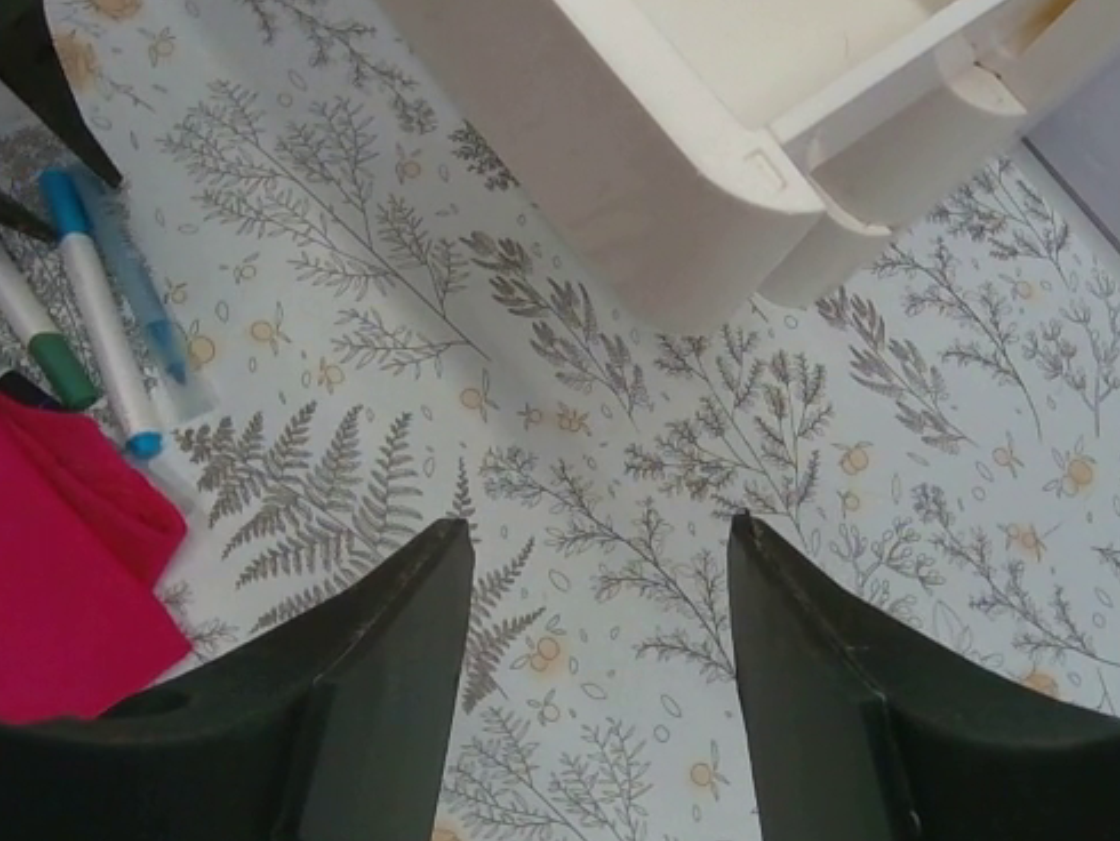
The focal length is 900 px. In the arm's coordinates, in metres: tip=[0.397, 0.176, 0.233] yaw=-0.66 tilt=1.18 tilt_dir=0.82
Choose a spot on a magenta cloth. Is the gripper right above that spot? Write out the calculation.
Magenta cloth: pixel (24, 545)
Spot straight below the gripper: (488, 633)
Gap right in the image ≈ -0.164 m
Gap up in the image ≈ 0.024 m
Image right, in the arm's axes = (cos(yaw), sin(yaw)) = (cos(-0.66), sin(-0.66)) = (0.790, -0.613)
Image up, in the arm's axes = (-sin(yaw), cos(yaw)) = (0.613, 0.790)
Move = gap right × image right + gap up × image up = -0.164 × (0.790, -0.613) + 0.024 × (0.613, 0.790) = (-0.115, 0.119) m
New position = tip + move = (0.397, 0.176) + (-0.115, 0.119) = (0.282, 0.295) m
Length of the move = √((-0.115)² + 0.119²) = 0.165 m
Lined up (within 0.02 m)? 0.165 ≥ 0.02, so no
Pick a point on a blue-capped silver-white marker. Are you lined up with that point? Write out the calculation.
Blue-capped silver-white marker: pixel (126, 389)
Spot straight below the gripper: (488, 633)
Gap right in the image ≈ -0.144 m
Gap up in the image ≈ 0.088 m
Image right, in the arm's axes = (cos(yaw), sin(yaw)) = (cos(-0.66), sin(-0.66)) = (0.790, -0.613)
Image up, in the arm's axes = (-sin(yaw), cos(yaw)) = (0.613, 0.790)
Move = gap right × image right + gap up × image up = -0.144 × (0.790, -0.613) + 0.088 × (0.613, 0.790) = (-0.060, 0.158) m
New position = tip + move = (0.397, 0.176) + (-0.060, 0.158) = (0.337, 0.334) m
Length of the move = √((-0.060)² + 0.158²) = 0.169 m
Lined up (within 0.02 m)? 0.169 ≥ 0.02, so no
